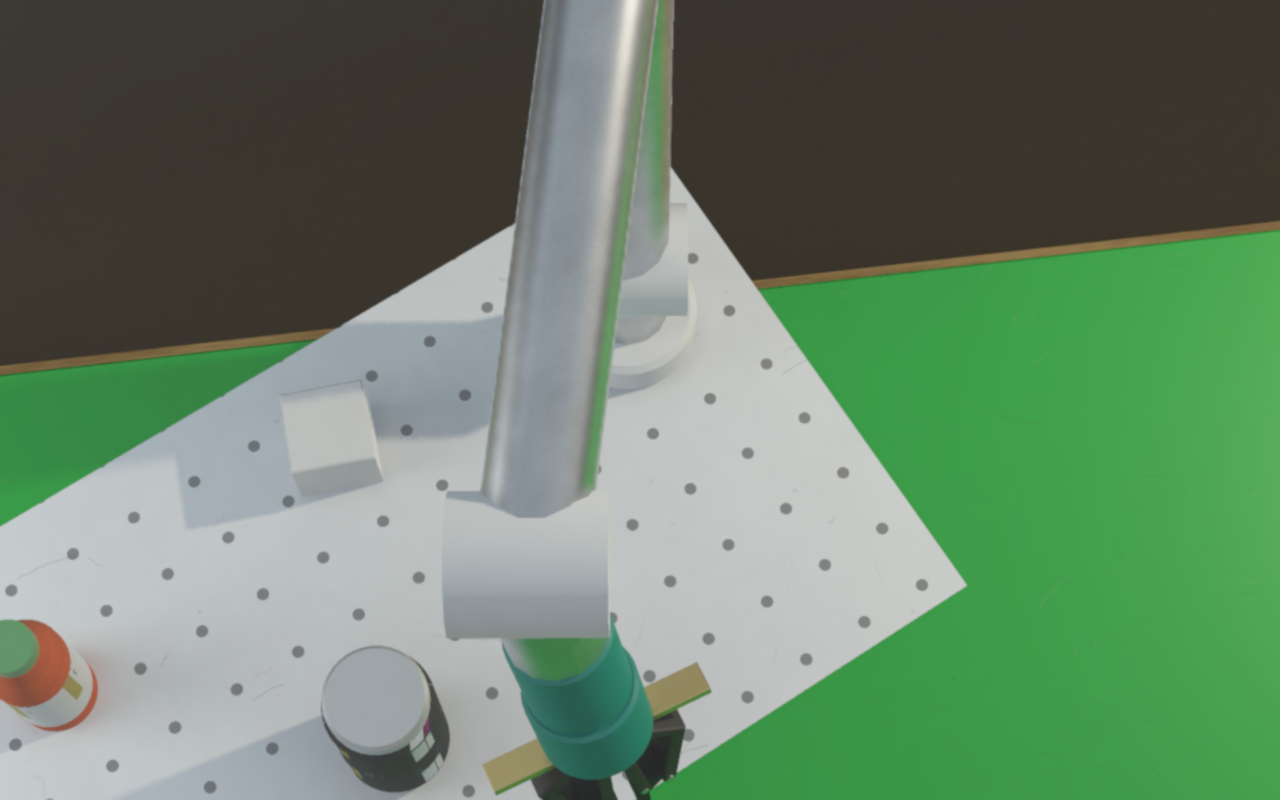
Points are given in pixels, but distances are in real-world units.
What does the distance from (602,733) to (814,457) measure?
1.195 feet

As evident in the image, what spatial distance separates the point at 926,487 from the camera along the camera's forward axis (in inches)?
57.88

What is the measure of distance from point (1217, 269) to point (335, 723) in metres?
0.63

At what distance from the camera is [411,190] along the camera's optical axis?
74.99 inches

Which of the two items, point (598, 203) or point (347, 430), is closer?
point (598, 203)

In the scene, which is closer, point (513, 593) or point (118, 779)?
point (513, 593)

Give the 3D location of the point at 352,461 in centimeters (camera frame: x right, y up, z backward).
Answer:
(-17.0, -3.6, -142.3)

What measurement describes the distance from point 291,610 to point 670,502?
238mm

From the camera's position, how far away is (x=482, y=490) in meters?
1.05

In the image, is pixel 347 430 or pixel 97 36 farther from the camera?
pixel 97 36

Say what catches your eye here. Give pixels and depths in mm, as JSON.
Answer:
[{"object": "block", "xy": [331, 438], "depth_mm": 1427}]

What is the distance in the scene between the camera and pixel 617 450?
1.48m

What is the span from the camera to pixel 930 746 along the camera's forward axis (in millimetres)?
1419

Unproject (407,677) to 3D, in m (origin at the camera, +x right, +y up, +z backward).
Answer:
(-0.126, -0.151, -1.303)

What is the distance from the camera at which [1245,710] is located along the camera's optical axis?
1426 millimetres

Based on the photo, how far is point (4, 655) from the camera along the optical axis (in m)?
1.31

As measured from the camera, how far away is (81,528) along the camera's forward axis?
1.46 meters

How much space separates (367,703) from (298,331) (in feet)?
2.98
